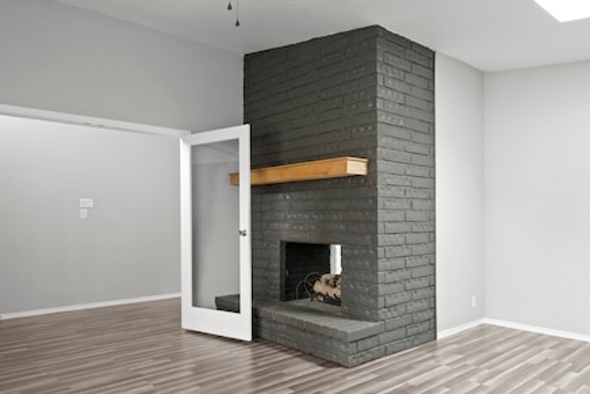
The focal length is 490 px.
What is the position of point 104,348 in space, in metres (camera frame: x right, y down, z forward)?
(-1.73, 1.38, 4.37)

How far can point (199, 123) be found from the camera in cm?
492

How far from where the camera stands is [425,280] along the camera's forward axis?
4599 millimetres

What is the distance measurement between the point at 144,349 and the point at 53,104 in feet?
7.26

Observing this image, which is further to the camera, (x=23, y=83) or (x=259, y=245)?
(x=259, y=245)

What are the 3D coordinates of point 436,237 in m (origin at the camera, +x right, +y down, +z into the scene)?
(1.40, 0.40, 4.79)

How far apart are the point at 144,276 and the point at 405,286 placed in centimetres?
413

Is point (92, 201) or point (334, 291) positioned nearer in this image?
point (334, 291)

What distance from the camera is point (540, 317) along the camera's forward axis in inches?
199

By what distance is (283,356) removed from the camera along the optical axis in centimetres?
403

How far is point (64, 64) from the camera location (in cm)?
400

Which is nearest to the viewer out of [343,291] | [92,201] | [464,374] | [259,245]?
[464,374]

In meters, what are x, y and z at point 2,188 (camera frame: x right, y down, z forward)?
(-3.58, -0.09, 5.95)

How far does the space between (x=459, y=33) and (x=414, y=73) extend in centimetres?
50

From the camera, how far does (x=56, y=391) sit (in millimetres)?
3253

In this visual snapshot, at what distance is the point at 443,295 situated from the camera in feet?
15.9

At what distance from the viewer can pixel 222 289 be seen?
481 centimetres

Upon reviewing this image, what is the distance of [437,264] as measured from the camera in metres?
4.79

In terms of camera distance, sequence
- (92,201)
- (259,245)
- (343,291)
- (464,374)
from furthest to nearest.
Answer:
(92,201) > (259,245) > (343,291) > (464,374)

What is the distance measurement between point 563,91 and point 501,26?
1362mm

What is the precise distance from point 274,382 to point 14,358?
2.32m

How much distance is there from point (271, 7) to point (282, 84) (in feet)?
3.47

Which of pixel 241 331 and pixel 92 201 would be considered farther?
pixel 92 201
